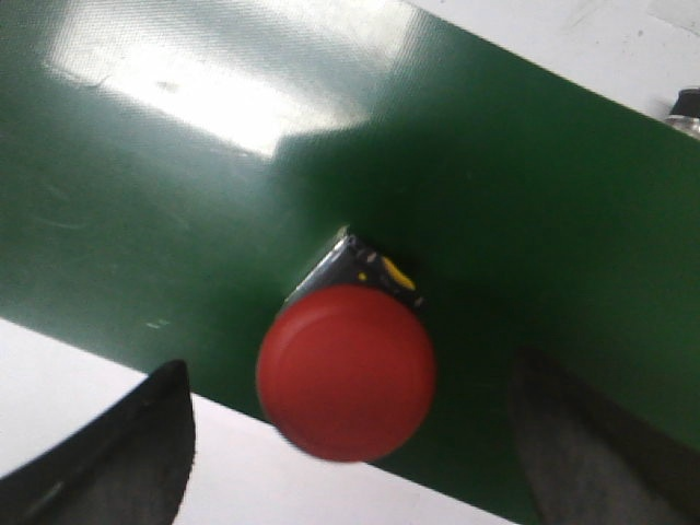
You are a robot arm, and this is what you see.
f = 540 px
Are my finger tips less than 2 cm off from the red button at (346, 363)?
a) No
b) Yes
b
